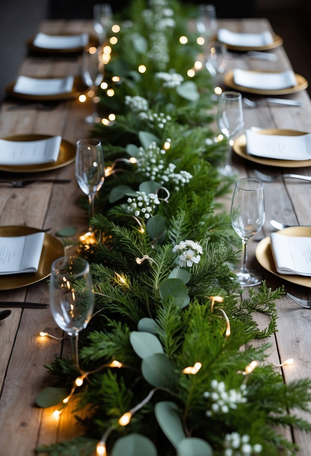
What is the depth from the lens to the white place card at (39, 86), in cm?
218.6
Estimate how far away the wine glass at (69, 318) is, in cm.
77.2
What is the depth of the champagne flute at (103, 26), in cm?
271.3
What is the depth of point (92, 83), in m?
1.92
